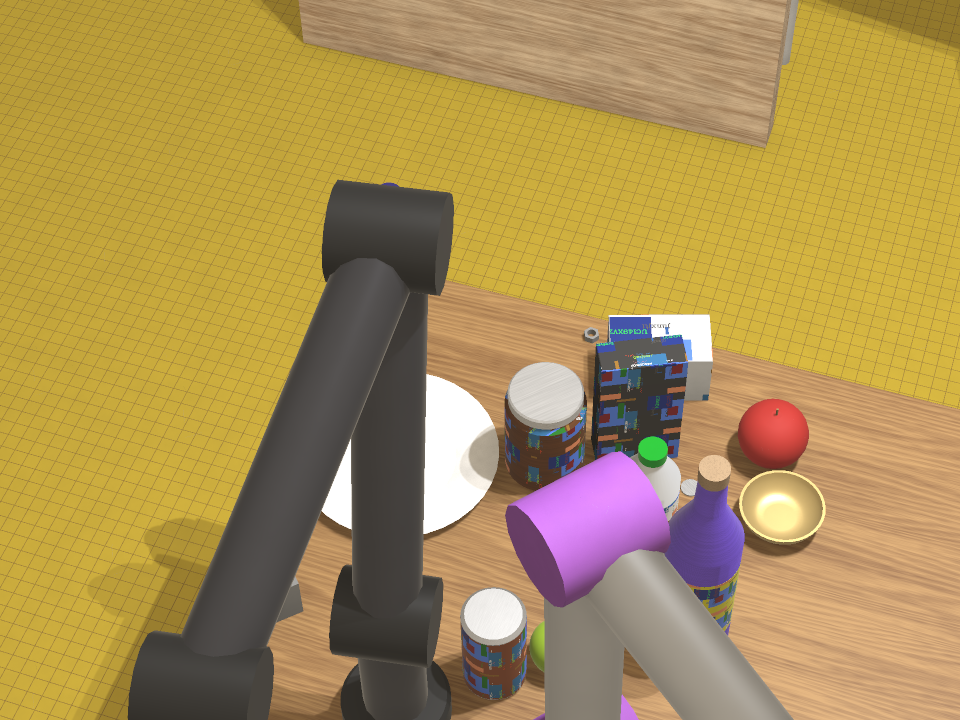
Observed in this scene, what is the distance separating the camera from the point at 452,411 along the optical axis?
7.293 feet

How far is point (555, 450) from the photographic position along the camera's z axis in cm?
209.8

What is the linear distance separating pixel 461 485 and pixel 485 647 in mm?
281

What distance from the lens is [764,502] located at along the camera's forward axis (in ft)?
7.049

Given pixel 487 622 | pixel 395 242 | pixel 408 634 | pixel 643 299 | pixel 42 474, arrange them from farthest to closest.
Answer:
pixel 643 299
pixel 42 474
pixel 487 622
pixel 408 634
pixel 395 242

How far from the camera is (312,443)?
1533 millimetres

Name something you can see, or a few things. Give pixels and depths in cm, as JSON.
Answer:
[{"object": "box", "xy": [638, 394], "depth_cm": 208.6}, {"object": "can", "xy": [494, 643], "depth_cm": 191.6}]

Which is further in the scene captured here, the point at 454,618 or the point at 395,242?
the point at 454,618

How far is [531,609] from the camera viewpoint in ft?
6.810

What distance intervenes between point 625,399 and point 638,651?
614 mm

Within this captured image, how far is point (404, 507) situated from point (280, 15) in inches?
86.29

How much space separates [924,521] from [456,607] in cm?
52.1

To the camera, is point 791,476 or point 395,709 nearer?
point 395,709

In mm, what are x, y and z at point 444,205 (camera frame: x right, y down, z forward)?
(-28, -124, 1564)

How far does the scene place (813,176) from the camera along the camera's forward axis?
11.401 ft

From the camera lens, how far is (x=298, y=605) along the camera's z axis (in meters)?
2.066

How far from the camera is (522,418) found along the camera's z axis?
6.795ft

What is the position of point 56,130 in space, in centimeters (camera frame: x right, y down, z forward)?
(-77.5, -42.0, 357.4)
